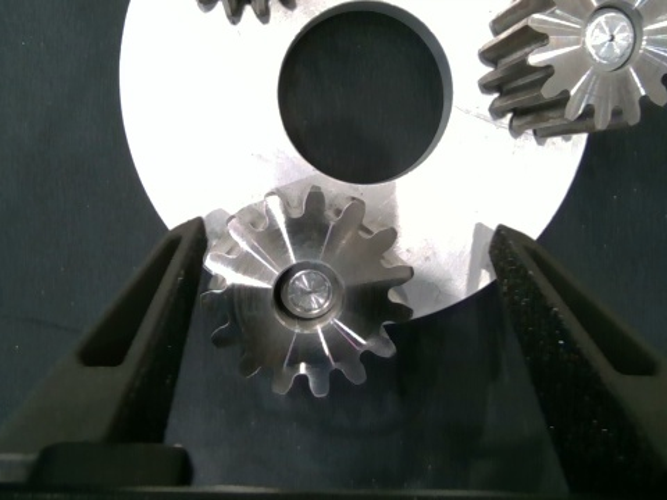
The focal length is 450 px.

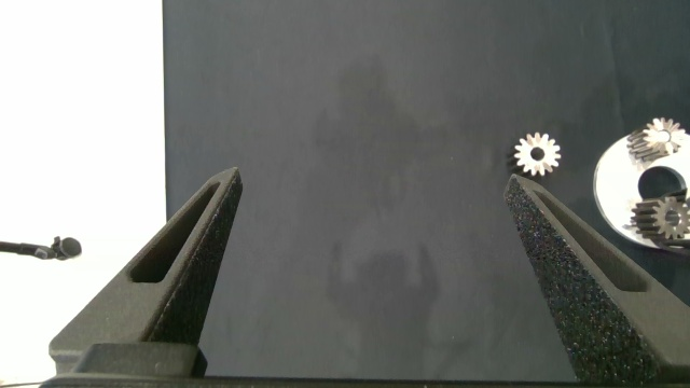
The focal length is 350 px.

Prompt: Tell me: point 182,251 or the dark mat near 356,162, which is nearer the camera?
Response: point 182,251

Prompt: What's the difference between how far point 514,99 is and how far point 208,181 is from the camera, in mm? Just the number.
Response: 334

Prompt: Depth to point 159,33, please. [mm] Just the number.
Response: 520

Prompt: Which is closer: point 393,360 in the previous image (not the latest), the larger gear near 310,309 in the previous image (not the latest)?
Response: larger gear near 310,309 in the previous image (not the latest)

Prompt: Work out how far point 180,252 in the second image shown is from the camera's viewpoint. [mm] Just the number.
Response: 83

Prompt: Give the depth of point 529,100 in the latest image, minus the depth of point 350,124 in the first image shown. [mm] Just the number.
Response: 301

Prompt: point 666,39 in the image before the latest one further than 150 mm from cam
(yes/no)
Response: No.

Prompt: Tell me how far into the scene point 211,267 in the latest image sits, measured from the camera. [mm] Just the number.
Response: 95

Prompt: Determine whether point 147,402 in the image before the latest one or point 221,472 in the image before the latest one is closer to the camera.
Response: point 147,402 in the image before the latest one

